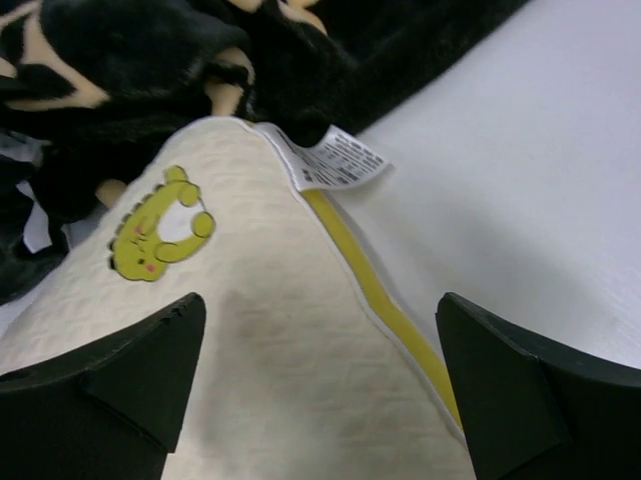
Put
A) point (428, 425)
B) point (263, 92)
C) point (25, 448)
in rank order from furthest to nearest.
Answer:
point (263, 92) → point (428, 425) → point (25, 448)

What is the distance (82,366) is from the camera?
8.1 cm

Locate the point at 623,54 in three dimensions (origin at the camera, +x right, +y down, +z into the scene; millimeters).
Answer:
(155, -98, 202)

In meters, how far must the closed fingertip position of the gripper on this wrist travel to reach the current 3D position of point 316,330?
0.02

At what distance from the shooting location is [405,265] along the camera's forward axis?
0.23 metres

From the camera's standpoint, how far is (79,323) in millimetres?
192

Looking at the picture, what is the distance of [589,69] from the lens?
208 mm

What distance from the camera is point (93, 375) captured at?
77 millimetres

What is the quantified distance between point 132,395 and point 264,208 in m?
0.11

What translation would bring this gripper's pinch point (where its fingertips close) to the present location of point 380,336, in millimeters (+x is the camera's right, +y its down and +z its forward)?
(24, 15, 10)

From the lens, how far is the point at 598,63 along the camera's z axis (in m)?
0.21

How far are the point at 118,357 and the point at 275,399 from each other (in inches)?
3.34

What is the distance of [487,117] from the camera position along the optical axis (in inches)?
8.89

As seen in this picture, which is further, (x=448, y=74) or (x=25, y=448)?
(x=448, y=74)

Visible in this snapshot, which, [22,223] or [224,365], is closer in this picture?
[224,365]

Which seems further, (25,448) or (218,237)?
(218,237)

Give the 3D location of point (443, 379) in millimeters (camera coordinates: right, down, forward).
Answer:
(45, 53, 151)

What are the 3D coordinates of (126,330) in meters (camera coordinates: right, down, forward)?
(-0.054, 0.024, 0.106)

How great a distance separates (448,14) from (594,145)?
0.372ft

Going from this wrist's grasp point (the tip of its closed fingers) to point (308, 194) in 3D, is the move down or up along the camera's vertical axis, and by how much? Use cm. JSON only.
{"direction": "up", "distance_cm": 4.6}

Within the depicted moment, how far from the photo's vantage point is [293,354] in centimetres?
16.3

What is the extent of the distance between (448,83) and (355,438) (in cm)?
20.5

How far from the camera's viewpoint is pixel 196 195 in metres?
0.19

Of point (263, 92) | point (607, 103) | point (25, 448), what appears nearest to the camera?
point (25, 448)

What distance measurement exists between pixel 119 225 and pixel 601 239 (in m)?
0.24

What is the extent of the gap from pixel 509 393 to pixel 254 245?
12.0 centimetres

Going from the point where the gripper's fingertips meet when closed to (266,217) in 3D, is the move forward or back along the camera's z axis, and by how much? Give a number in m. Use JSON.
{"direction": "forward", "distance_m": 0.034}
